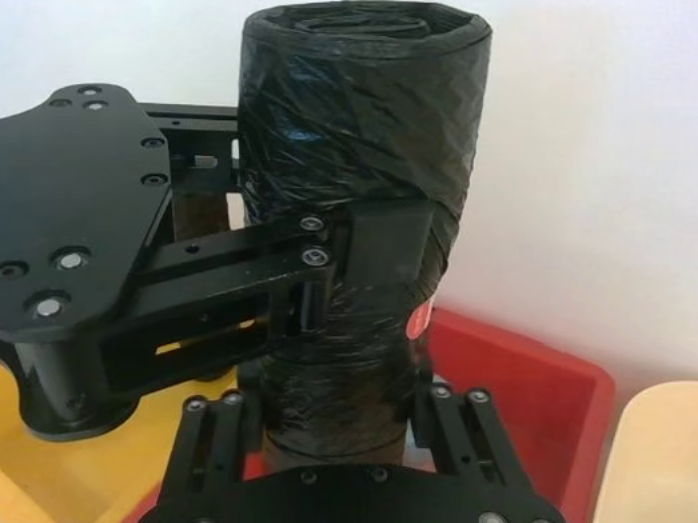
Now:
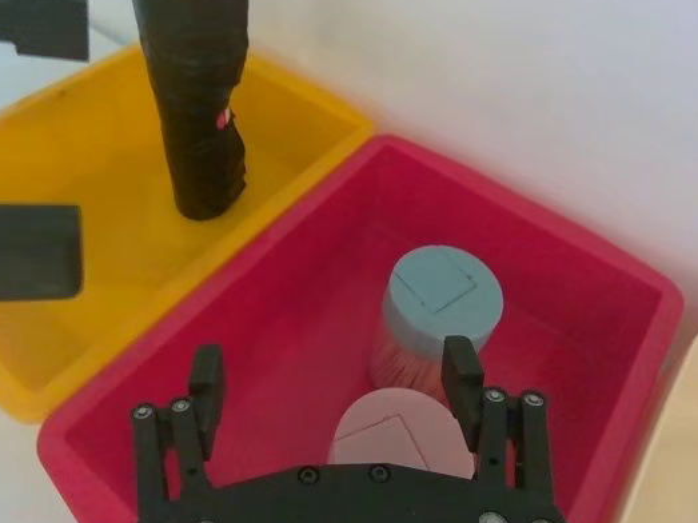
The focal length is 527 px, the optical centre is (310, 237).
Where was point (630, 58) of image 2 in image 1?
[512, 199]
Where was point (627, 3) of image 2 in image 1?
[496, 163]
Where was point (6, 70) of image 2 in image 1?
hidden
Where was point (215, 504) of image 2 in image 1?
on the gripper
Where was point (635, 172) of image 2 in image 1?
[548, 283]
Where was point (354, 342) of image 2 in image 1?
hidden
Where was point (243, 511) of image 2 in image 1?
on the gripper
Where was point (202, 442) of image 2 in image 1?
on the gripper
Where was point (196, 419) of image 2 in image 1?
on the gripper
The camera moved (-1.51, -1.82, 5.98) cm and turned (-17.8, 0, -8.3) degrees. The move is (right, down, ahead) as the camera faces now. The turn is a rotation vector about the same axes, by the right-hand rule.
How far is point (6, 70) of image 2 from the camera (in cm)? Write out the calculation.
In image 1: hidden, so can't triangulate
Estimated depth ≈ 48.4 cm
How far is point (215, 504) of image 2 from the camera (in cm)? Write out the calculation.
In image 1: it moves with the camera, so can't triangulate
Estimated depth ≈ 10.8 cm
